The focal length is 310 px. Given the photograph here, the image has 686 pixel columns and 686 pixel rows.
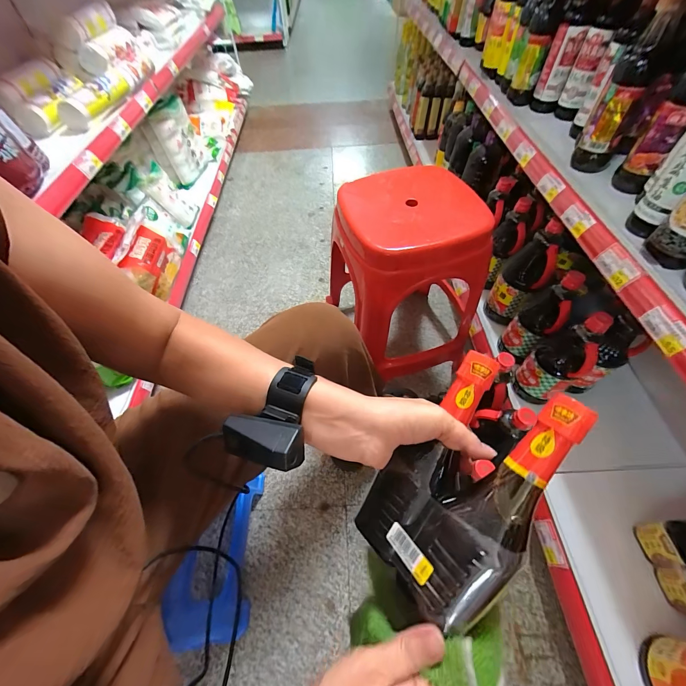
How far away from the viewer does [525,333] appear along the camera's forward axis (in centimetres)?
70.4

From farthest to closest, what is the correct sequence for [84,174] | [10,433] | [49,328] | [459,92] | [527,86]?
[459,92] → [527,86] → [84,174] → [49,328] → [10,433]

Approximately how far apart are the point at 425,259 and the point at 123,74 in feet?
3.292

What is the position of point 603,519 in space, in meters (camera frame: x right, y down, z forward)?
(0.500, 0.338, 0.589)

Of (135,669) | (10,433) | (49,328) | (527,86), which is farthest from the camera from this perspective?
(527,86)

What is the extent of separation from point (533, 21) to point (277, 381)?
39.25 inches

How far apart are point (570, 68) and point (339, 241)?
66.4cm

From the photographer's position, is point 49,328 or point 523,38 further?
point 523,38

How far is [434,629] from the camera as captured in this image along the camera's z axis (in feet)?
0.733

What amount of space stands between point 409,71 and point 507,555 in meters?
2.216

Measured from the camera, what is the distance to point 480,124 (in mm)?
996

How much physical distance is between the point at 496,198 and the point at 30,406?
0.991m

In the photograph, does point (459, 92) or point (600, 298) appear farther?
point (459, 92)

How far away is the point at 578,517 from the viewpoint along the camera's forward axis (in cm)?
58.9

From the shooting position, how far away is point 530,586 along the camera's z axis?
61.6cm

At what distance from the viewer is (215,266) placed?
45.41 inches

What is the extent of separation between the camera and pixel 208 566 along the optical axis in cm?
64.1

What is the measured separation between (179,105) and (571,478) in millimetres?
1652

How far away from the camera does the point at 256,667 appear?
56.6 cm

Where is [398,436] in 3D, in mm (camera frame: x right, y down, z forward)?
(47, 79, 260)

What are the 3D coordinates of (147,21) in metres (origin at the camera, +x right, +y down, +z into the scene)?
(-0.679, -1.119, 1.065)

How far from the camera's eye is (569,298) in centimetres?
61.3

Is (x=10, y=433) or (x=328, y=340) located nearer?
(x=10, y=433)
